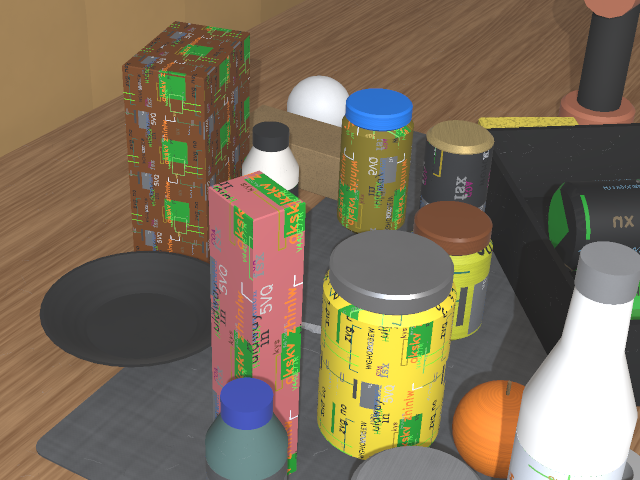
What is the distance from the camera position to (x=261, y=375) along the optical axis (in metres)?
0.644

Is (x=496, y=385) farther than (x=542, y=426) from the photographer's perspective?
Yes

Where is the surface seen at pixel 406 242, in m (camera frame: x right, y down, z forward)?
(0.056, 0.002, 0.697)

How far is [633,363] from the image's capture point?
0.755m

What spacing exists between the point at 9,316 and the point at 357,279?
32.6 centimetres

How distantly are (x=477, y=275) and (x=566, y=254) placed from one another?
0.133 metres

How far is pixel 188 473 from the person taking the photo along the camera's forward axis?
705 mm

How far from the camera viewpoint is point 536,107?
1205 mm

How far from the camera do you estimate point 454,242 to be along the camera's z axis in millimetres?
782

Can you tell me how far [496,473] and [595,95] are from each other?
545 millimetres

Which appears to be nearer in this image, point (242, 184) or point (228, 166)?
point (242, 184)

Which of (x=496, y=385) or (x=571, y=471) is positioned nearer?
(x=571, y=471)

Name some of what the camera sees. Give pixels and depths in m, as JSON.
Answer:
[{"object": "plate", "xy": [131, 309], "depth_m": 0.848}, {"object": "ball", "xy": [319, 100], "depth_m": 1.071}]

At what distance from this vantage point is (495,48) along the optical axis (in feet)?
4.417

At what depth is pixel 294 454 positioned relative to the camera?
0.701 metres

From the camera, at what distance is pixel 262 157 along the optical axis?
0.875 meters

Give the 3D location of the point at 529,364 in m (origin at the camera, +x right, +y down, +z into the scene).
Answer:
(0.159, 0.094, 0.815)

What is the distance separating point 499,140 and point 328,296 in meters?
0.369
